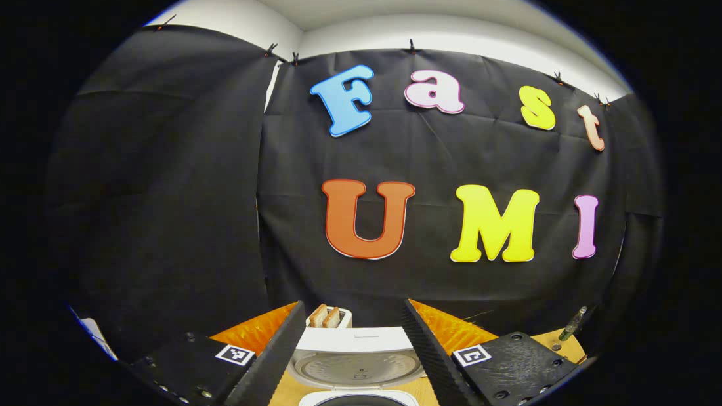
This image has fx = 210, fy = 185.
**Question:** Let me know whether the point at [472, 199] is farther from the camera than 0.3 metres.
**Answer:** yes

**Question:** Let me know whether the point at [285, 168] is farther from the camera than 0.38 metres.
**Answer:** yes

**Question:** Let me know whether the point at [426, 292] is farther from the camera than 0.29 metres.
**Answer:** yes

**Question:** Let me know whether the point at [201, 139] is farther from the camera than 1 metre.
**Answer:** no

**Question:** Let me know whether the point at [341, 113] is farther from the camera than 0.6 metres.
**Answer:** yes

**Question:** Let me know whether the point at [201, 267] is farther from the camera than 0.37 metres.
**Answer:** yes

